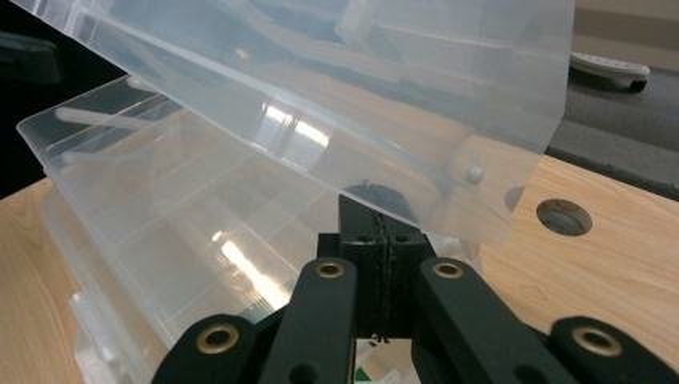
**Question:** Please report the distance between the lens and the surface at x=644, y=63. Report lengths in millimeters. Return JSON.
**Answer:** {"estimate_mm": 1036}

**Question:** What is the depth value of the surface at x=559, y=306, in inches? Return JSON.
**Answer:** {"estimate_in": 11.2}

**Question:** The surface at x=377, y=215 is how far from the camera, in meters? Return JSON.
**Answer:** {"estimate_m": 0.100}

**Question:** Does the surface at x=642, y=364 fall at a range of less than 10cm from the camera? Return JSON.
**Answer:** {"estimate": true}

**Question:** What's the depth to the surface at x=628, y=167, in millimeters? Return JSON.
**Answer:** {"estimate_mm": 1193}

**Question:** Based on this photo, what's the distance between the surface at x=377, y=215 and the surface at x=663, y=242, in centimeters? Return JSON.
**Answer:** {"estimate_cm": 36.3}

